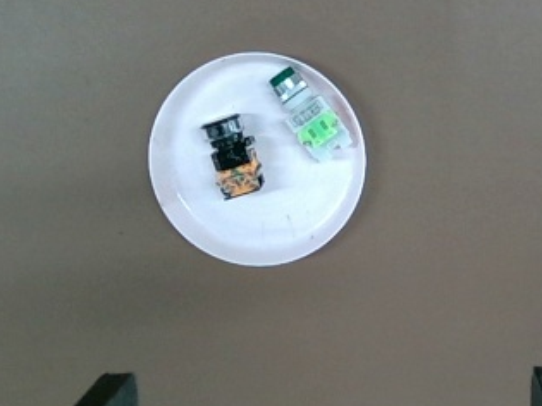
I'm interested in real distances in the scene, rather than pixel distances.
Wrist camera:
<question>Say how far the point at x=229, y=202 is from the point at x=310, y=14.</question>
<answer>Estimated: 179 mm.</answer>
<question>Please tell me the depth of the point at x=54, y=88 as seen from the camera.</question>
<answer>Depth: 606 mm.</answer>
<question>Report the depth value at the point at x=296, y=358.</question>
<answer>The point at x=296, y=358 sits about 632 mm away.</answer>
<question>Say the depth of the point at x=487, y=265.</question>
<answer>The point at x=487, y=265 sits about 587 mm away.</answer>
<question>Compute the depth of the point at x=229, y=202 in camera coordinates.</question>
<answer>605 mm from the camera.</answer>
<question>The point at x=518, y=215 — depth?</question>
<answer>Roughly 573 mm.</answer>
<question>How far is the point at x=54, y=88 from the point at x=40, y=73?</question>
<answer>They're about 17 mm apart.</answer>
